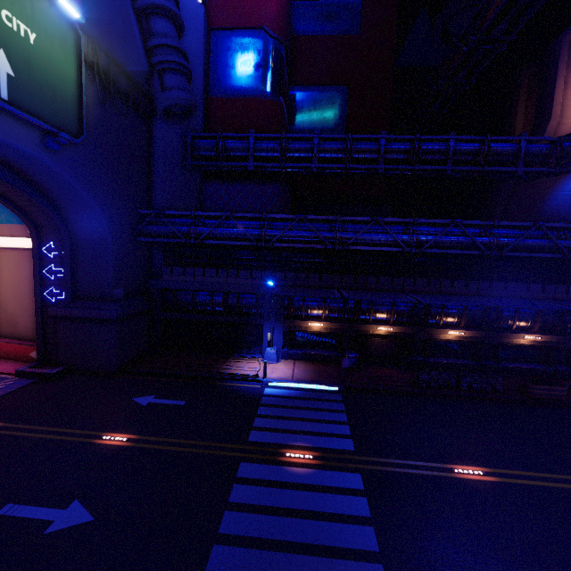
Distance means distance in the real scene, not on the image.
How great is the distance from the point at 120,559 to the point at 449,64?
36.1 m

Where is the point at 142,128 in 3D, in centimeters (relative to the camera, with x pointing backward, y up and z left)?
(-2053, 1126, 1030)

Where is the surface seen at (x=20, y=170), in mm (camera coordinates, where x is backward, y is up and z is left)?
(-14320, 5751, 13313)

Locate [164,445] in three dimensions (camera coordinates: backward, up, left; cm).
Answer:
(-1181, -663, 500)

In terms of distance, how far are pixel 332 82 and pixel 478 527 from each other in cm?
3647

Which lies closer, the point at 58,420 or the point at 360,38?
the point at 58,420

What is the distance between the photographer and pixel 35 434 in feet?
40.0

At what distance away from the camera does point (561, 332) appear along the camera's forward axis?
68.4ft

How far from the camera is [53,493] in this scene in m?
9.28

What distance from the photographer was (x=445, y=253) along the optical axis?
2011 cm

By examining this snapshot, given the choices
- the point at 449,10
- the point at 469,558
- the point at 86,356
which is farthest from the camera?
the point at 449,10

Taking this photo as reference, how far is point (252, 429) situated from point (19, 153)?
1622 cm

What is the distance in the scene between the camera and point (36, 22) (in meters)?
11.8

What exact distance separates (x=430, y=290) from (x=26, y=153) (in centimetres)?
2392

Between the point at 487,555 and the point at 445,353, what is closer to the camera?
the point at 487,555

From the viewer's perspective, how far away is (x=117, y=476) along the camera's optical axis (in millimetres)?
10086

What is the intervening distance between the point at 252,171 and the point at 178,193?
637cm

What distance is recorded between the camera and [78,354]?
1836cm

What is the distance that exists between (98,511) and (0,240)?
68.0 feet

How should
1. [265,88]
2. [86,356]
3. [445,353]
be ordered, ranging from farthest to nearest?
[265,88], [445,353], [86,356]

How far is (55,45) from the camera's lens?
12.8 metres

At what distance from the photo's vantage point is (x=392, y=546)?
8.04 m

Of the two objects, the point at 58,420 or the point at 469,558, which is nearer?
the point at 469,558
